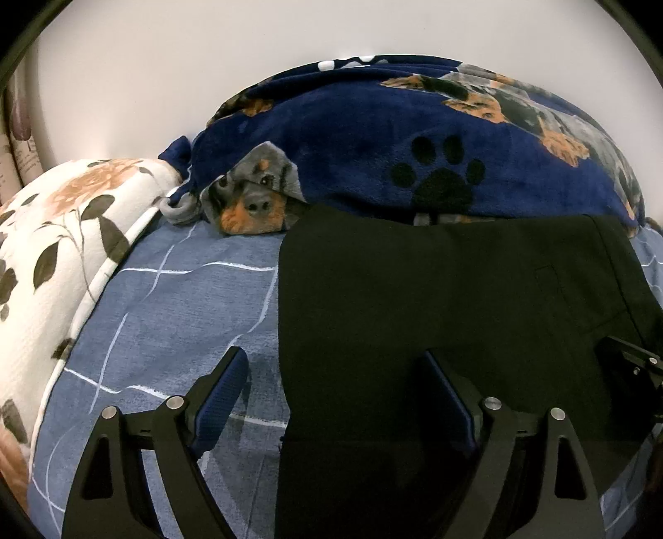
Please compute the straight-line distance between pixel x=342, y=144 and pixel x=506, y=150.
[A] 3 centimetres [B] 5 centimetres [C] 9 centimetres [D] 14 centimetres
D
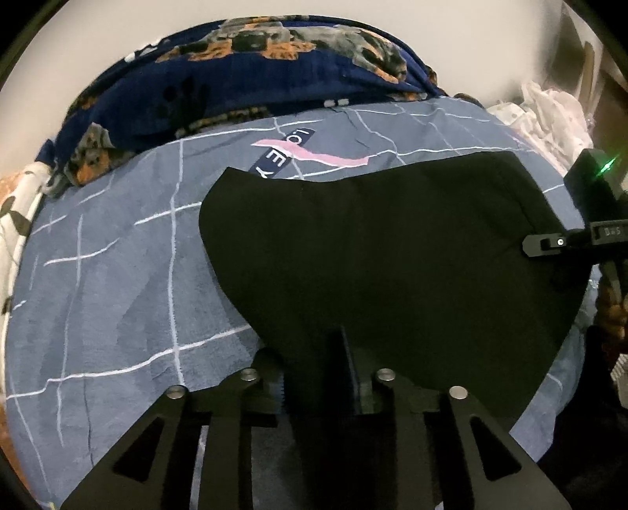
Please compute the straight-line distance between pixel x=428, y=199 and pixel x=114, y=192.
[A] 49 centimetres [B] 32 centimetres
B
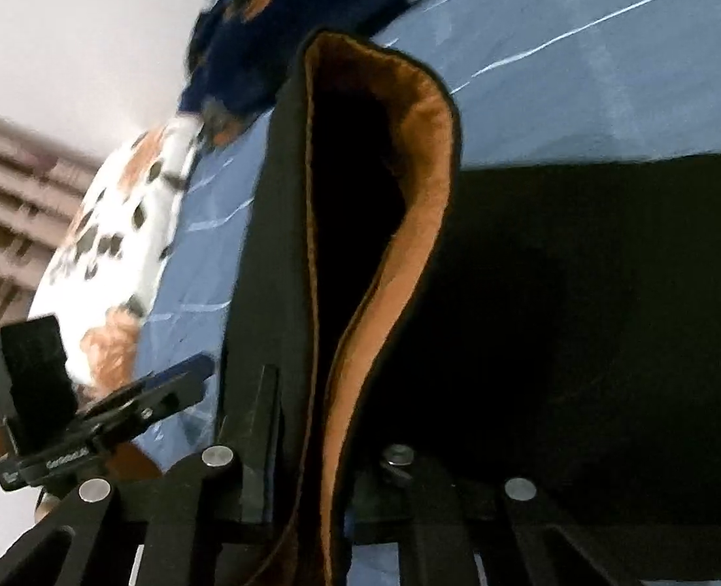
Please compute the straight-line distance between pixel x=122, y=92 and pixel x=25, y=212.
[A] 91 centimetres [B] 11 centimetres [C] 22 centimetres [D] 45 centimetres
D
